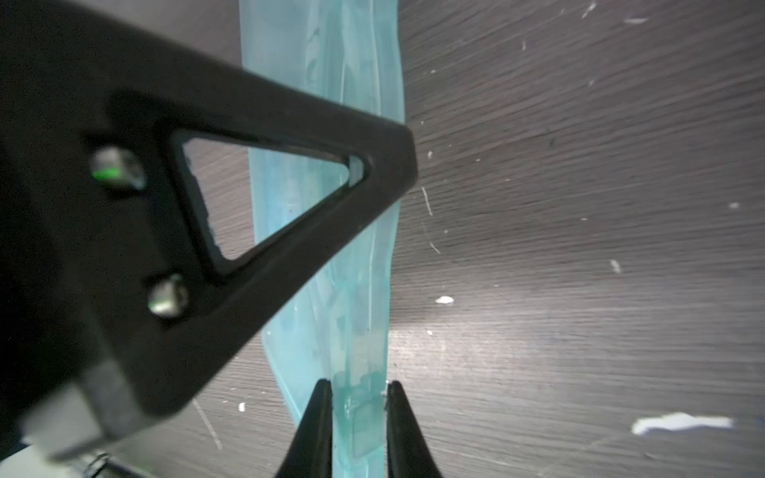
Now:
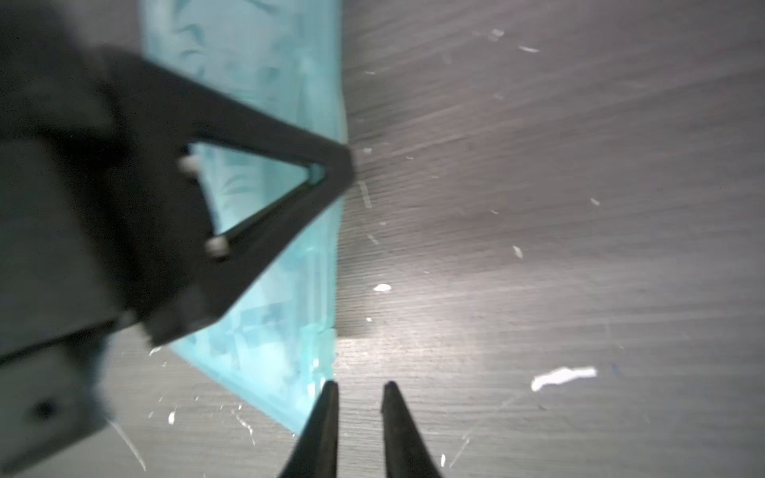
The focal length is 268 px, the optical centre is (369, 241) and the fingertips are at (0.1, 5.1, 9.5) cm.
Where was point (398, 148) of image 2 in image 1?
[463, 150]
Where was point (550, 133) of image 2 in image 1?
[663, 120]
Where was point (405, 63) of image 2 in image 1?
[474, 55]
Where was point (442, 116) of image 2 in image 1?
[517, 110]
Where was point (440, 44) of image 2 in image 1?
[514, 30]
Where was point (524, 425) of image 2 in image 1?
[621, 473]
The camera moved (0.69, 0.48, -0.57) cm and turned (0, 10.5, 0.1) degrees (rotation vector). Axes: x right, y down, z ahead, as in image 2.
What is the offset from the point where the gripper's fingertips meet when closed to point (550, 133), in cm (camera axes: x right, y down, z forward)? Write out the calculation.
Same point in image 1: (663, 120)
Lens distortion: small
Without the rotation = (663, 120) rotated by (0, -10.5, -0.1) degrees = (572, 138)
Shift in x = 572 - 550 = 22 px
Pixels from centre = 572 - 369 = 203 px
Depth = (focal length * move right - pixels from centre * move ahead) / shift = (268 * 0.69 - 203 * (-0.57)) / 22 = (184.92 - (-115.71)) / 22 = 300.63 / 22 = 13.7 cm
Right of the camera: about 9.3 cm
Down from the camera: about -5.2 cm
From the fingertips = (right, down, depth) - fingertips = (9.3, -5.2, 13.7) - (0.1, 5.1, 9.5) = (9.2, -10.3, 4.2) cm
If I closed now, would that point be between the fingertips? no
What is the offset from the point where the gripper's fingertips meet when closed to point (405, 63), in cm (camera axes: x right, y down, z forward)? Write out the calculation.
Same point in image 1: (474, 55)
Lens distortion: small
Without the rotation = (474, 55) rotated by (0, -10.5, -0.1) degrees = (420, 64)
Shift in x = 420 - 405 = 15 px
Pixels from centre = 420 - 369 = 51 px
Depth = (focal length * move right - pixels from centre * move ahead) / shift = (268 * 0.69 - 51 * (-0.57)) / 15 = (184.92 - (-29.07)) / 15 = 213.99 / 15 = 14.3 cm
Right of the camera: about 2.0 cm
Down from the camera: about -8.9 cm
From the fingertips = (right, down, depth) - fingertips = (2.0, -8.9, 14.3) - (0.1, 5.1, 9.5) = (1.9, -14.0, 4.8) cm
If I closed now, would that point be between the fingertips? no
